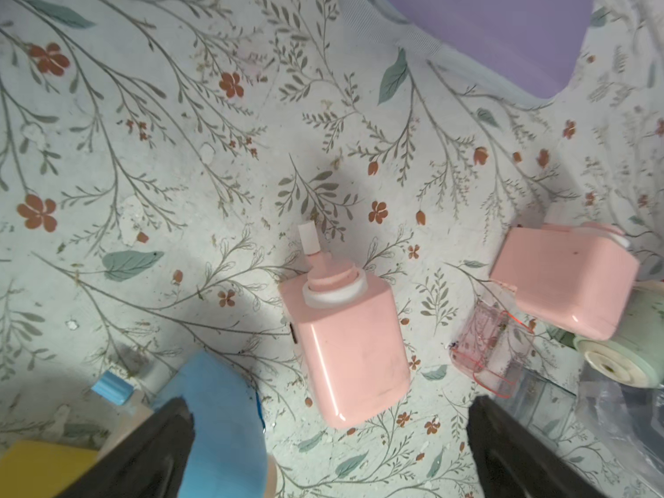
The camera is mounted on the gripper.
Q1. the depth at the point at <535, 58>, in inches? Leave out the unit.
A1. 7.8

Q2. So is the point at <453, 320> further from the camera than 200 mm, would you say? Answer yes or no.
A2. Yes.

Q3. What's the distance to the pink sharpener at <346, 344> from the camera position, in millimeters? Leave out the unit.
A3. 144

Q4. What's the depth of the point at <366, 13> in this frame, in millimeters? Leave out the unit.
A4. 183

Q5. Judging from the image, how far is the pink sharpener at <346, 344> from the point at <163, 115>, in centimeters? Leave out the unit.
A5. 16.1

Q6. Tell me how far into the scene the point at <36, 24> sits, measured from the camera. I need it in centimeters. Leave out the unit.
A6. 15.2

